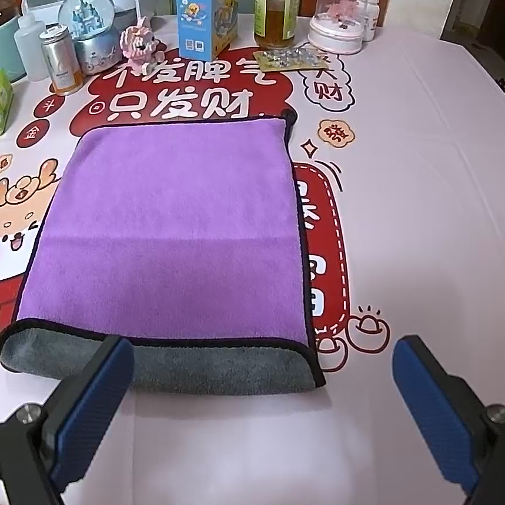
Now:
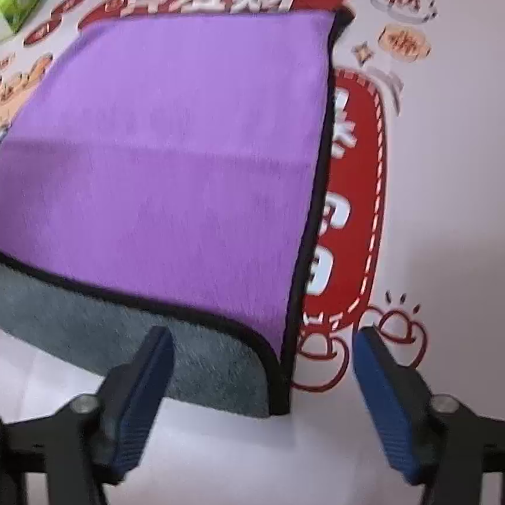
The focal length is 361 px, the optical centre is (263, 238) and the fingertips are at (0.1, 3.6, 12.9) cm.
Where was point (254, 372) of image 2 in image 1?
[301, 364]
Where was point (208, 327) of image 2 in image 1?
[267, 346]
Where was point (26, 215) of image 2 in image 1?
[93, 297]
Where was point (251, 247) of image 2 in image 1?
[274, 294]
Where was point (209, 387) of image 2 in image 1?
[278, 379]
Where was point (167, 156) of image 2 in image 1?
[198, 243]
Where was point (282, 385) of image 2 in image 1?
[318, 370]
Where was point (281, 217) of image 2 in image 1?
[286, 273]
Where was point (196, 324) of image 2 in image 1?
[259, 346]
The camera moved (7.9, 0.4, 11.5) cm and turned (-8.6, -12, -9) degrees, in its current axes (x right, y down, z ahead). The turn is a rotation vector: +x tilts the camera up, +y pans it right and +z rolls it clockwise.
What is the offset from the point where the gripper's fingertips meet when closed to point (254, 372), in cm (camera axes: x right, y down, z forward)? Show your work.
Same point in image 1: (301, 364)
Lens distortion: small
Corrected for the turn = (301, 364) rotated by (8.6, 12, 9) degrees = (360, 320)
Shift in x = 360 - 254 = 106 px
Pixels from centre = 360 - 263 = 97 px
Depth = (focal length × move right - pixels from centre × move ahead) / shift = (361 × 7.9 - 97 × 11.5) / 106 = (2851.9 - 1115.5) / 106 = 1736.4 / 106 = 16.4 cm
Right of the camera ≈ -0.4 cm
Down from the camera ≈ 6.4 cm
Offset = (right, down, depth) - fingertips = (-0.4, 6.4, 16.4) - (0.1, 3.6, 12.9) = (-0.5, 2.8, 3.5) cm
Between the fingers? no
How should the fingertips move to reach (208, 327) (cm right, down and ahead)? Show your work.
Same point in image 1: (267, 346)
Lens distortion: small
Corrected for the turn = (267, 346) rotated by (8.6, 12, 9) degrees = (330, 296)
Shift in x = 330 - 208 = 122 px
Pixels from centre = 330 - 263 = 67 px
Depth = (focal length × move right - pixels from centre × move ahead) / shift = (361 × 7.9 - 67 × 11.5) / 122 = (2851.9 - 770.5) / 122 = 2081.4 / 122 = 17.1 cm
Right of the camera ≈ -2.7 cm
Down from the camera ≈ 4.3 cm
Offset = (right, down, depth) - fingertips = (-2.7, 4.3, 17.1) - (0.1, 3.6, 12.9) = (-2.8, 0.7, 4.2) cm
Between the fingers? no
